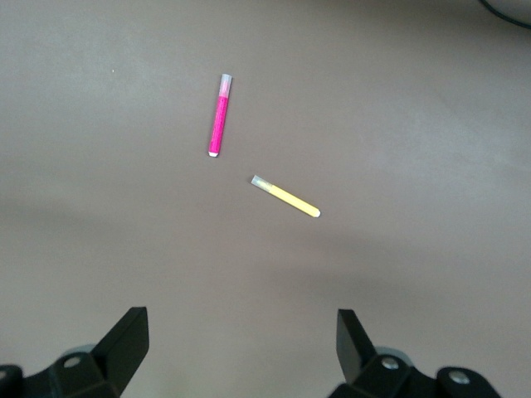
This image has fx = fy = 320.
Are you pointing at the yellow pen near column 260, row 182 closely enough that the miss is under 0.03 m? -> no
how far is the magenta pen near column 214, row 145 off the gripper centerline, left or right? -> 7.4 cm to the left
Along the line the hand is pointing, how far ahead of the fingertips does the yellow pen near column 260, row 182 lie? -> roughly 39.8 cm
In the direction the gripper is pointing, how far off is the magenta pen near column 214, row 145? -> roughly 38.5 cm
